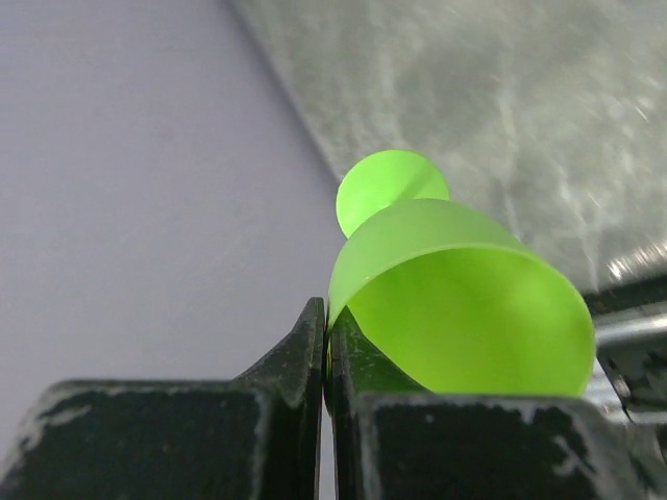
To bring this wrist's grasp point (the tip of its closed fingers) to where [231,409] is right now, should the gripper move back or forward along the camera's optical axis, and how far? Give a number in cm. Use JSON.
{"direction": "back", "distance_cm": 11.7}

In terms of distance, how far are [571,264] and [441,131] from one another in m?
0.16

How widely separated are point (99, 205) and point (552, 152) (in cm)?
36.1

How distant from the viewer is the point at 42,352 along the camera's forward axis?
0.27 meters

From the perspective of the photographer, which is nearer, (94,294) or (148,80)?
(94,294)

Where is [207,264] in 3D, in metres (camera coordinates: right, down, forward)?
(-0.110, 0.010, 0.360)

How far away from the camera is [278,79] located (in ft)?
1.61

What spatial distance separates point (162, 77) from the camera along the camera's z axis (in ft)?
1.29

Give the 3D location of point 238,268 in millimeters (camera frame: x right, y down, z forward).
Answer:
(-87, 14, 378)

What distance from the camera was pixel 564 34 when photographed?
0.946ft

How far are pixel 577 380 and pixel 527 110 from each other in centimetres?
25.9

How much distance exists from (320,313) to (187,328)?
0.24m

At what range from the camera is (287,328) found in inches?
15.27

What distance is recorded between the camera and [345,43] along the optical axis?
397mm

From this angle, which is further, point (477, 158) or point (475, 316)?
point (477, 158)

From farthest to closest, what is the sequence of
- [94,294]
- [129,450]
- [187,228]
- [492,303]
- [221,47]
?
1. [221,47]
2. [187,228]
3. [94,294]
4. [492,303]
5. [129,450]

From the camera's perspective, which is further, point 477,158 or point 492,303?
point 477,158

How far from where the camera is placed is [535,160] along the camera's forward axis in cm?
33.1

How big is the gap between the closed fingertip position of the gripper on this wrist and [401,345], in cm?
4.3

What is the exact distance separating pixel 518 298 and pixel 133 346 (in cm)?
26.8

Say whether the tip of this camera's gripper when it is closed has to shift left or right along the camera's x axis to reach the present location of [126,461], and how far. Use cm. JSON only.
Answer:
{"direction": "left", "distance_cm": 1.6}

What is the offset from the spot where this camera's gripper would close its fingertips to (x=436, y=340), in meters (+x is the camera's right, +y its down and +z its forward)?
(0.043, 0.018, 0.024)

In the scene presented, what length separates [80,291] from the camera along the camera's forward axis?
0.956 feet

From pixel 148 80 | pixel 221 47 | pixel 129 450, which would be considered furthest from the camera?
pixel 221 47

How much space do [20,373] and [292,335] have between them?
0.25m

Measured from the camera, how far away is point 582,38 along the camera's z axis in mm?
283

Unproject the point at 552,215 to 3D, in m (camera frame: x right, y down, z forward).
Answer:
(0.184, -0.031, 0.338)
